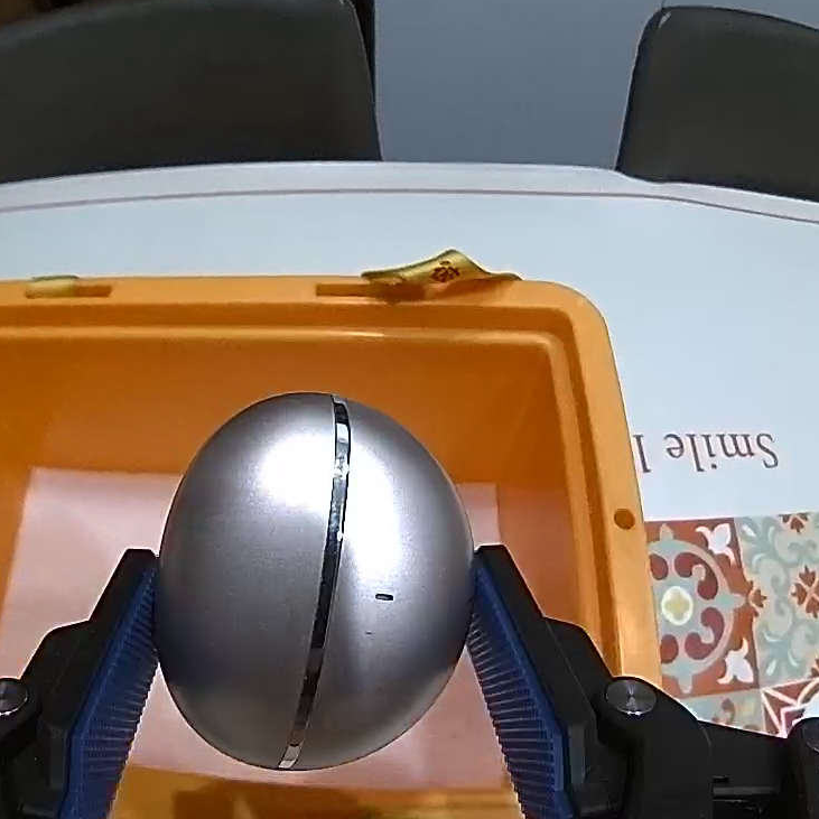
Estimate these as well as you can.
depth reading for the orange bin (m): 0.333
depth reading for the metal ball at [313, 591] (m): 0.096
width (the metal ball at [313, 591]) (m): 0.049
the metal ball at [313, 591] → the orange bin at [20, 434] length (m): 0.281
